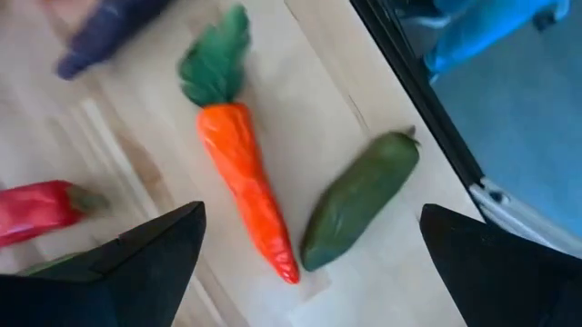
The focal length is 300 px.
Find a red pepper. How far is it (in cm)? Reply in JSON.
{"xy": [43, 207], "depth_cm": 19.6}
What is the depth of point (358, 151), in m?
0.25
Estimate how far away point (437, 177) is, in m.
0.25
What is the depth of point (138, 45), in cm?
23.7
